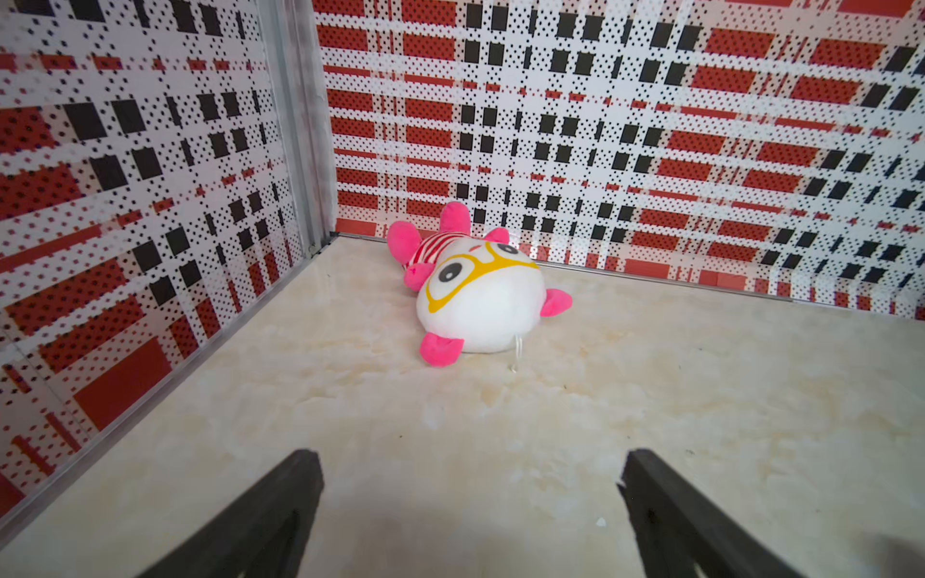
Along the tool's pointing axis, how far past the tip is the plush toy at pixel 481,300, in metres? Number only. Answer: 0.173
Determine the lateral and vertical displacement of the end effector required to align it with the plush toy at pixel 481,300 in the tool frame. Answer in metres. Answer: right: 0.012 / down: 0.044
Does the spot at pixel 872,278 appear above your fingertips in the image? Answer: yes
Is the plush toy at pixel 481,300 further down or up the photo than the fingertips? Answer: up
